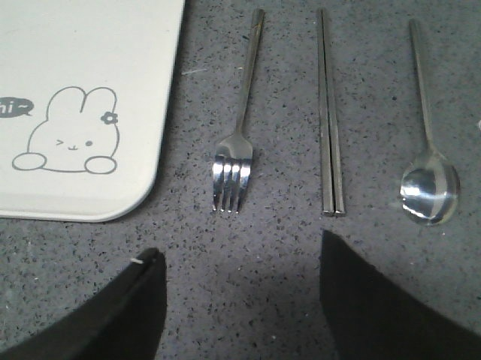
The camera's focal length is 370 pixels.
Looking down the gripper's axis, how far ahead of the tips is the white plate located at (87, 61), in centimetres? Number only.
19.8
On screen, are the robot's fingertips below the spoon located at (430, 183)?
yes
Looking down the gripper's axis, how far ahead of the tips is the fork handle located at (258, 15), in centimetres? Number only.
24.2
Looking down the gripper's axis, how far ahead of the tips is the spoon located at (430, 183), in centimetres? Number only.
12.8
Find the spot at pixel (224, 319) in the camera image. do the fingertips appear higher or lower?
higher
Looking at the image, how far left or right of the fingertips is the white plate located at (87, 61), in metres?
0.120 to the left
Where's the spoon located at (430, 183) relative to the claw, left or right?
right
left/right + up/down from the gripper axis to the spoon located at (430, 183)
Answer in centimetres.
12.1 to the right; 2.2 down
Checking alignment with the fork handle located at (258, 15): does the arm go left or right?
right
